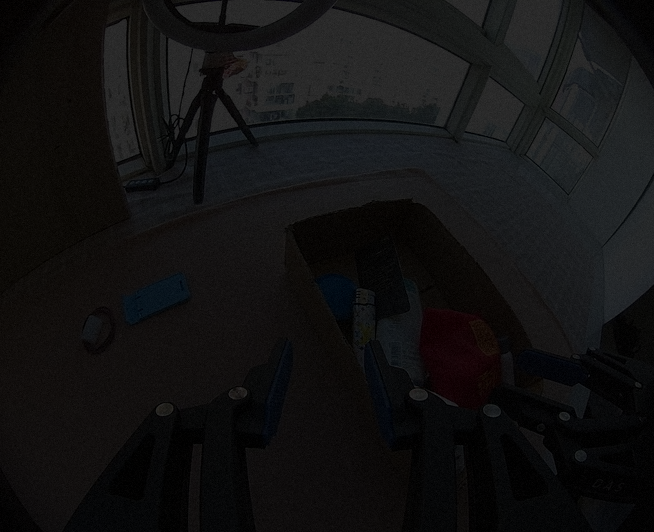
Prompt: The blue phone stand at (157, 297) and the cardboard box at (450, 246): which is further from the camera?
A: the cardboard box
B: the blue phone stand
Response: A

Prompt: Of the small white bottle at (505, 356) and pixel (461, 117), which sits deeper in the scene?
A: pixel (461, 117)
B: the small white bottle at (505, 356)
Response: A

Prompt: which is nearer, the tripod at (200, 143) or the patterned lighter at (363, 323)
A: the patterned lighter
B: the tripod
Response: A

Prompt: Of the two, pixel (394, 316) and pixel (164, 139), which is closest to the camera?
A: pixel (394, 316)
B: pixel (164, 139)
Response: A

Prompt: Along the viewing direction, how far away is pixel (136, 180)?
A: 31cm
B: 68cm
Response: A

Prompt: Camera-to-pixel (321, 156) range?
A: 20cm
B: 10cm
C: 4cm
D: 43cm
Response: D

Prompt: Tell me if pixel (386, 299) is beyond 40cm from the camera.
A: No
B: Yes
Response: A

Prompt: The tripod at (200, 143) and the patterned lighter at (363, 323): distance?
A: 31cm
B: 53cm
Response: A

